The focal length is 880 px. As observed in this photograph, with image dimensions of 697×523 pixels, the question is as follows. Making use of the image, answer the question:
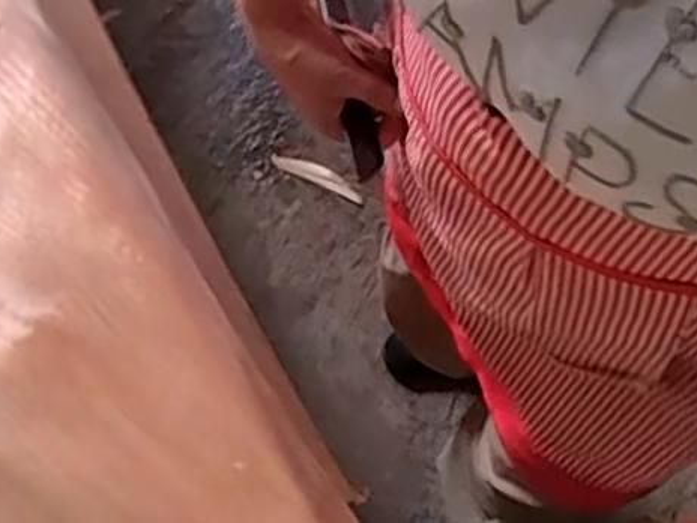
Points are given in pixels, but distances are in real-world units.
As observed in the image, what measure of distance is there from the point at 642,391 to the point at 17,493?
0.412m

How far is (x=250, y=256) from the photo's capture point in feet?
4.675

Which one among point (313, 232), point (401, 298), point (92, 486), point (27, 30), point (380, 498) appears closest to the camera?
point (92, 486)

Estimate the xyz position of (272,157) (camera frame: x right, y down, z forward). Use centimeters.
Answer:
(-12.7, -17.4, 147.2)

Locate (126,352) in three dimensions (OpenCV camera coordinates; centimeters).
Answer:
(-15.8, 6.5, 63.5)

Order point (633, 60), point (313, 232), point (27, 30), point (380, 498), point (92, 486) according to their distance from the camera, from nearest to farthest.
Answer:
point (633, 60) → point (92, 486) → point (27, 30) → point (380, 498) → point (313, 232)

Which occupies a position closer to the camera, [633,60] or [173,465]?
[633,60]

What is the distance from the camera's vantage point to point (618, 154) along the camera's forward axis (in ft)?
0.921

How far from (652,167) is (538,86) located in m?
0.046

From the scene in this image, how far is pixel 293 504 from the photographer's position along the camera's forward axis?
604 millimetres

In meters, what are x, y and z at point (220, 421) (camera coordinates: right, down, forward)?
(-0.090, 0.113, 0.621)

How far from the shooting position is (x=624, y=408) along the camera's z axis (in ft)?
1.892

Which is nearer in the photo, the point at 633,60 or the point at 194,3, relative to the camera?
the point at 633,60

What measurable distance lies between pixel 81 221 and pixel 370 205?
31.74 inches

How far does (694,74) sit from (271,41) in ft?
1.142

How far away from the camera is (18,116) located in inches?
27.40

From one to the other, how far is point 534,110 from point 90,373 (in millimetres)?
430

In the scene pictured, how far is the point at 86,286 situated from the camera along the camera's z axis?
0.645 meters

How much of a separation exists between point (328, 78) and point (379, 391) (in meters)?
0.858

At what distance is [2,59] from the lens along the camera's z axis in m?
0.714

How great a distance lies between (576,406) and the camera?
0.615 meters

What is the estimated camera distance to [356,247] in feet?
4.658
